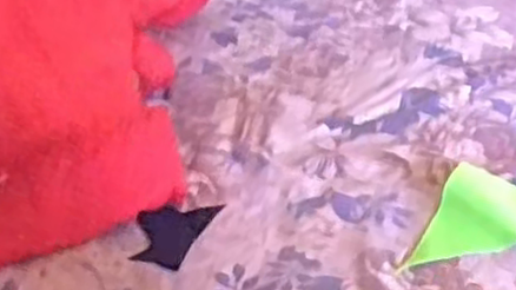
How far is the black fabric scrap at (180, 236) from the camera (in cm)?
88.0
